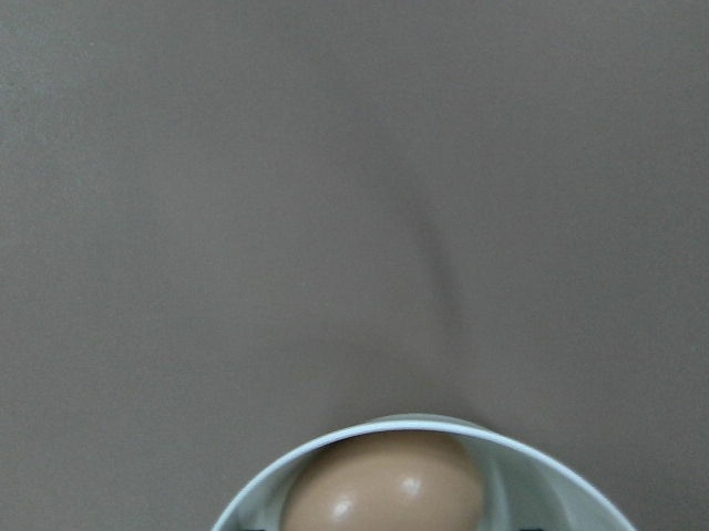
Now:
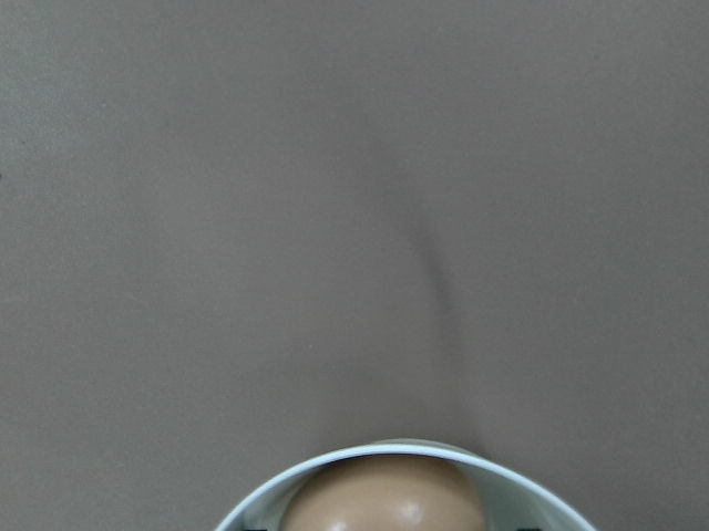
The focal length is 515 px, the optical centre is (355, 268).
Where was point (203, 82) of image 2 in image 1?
[192, 17]
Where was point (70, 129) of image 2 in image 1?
[59, 69]
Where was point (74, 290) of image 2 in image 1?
[66, 232]
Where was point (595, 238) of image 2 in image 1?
[591, 169]
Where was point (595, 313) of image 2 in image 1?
[591, 246]
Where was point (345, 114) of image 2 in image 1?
[337, 47]
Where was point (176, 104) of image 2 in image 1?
[166, 41]
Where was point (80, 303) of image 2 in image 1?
[72, 245]
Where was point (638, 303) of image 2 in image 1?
[635, 235]
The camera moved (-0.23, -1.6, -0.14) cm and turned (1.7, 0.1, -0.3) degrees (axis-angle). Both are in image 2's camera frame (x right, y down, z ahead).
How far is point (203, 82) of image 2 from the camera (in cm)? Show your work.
In image 1: (192, 17)
Lens distortion: small
Without the rotation = (192, 17) rotated by (-1.7, -0.1, 0.3) degrees = (195, 35)
Shift in y = 35 - 82 = -47 px
Pixels from centre = 35 - 268 = -233 px
Depth = (focal length * move down - pixels from centre * move ahead) / shift = (515 * (-1.6) - (-233) * (-0.14)) / (-47) = (-824 - 32.62) / (-47) = -856.62 / (-47) = 18.2 cm
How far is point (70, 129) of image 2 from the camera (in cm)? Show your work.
In image 1: (59, 69)
Lens distortion: small
Without the rotation = (59, 69) rotated by (-1.7, -0.1, 0.3) degrees = (62, 85)
Shift in y = 85 - 129 = -44 px
Pixels from centre = 85 - 268 = -183 px
Depth = (focal length * move down - pixels from centre * move ahead) / shift = (515 * (-1.6) - (-183) * (-0.14)) / (-44) = (-824 - 25.62) / (-44) = -849.62 / (-44) = 19.3 cm
